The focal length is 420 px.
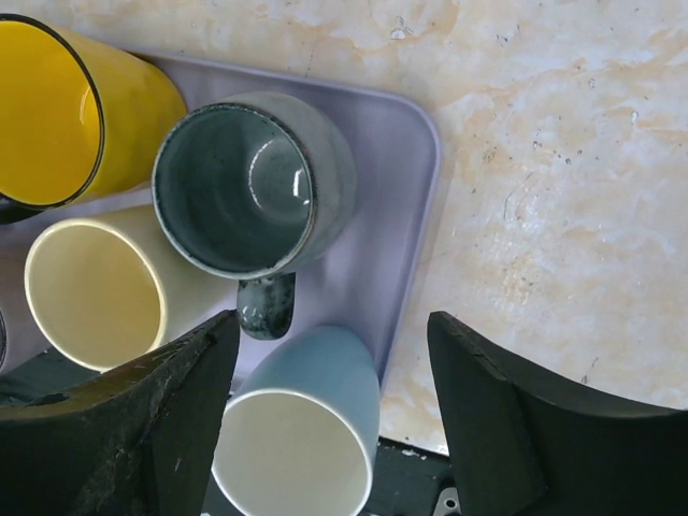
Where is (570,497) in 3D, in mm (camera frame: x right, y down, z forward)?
(34, 35, 62)

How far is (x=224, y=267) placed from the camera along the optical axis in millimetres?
199

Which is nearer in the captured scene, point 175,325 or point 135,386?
point 135,386

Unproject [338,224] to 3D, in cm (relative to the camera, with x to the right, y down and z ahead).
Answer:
(-0.3, -1.9, 20.9)

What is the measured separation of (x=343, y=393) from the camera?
7.87 inches

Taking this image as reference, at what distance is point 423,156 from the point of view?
25.1 cm

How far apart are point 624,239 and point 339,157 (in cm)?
17.7

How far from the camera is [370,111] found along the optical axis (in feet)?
0.821

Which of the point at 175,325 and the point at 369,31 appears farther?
the point at 369,31

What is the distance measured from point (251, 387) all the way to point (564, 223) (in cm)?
20.0

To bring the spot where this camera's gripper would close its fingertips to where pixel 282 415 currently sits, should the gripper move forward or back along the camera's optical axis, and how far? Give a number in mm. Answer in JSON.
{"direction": "forward", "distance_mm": 54}

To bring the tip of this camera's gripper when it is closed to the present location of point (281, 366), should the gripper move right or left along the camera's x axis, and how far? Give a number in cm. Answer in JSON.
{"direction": "left", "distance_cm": 2.7}

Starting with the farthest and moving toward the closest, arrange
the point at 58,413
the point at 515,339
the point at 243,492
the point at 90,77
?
the point at 515,339 > the point at 243,492 > the point at 90,77 > the point at 58,413

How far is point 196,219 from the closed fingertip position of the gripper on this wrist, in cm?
10.5

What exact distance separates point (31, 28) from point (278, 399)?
0.665 feet

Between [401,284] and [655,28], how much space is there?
0.193 m

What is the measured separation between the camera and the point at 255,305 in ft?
0.692

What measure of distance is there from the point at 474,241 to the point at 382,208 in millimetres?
61

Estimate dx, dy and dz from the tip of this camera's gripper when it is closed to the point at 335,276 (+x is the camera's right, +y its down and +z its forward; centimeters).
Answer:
(-0.2, -1.0, 13.2)

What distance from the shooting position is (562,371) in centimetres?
27.2

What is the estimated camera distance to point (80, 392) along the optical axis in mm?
79

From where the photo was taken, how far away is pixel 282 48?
25.3 cm

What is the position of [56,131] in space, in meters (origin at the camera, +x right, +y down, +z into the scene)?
(-0.170, -0.077, 0.246)

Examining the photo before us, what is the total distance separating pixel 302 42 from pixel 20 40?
0.141 metres

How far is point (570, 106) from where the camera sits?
233mm

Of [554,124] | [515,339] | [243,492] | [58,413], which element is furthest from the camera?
[515,339]

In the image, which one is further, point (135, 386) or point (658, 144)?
point (658, 144)
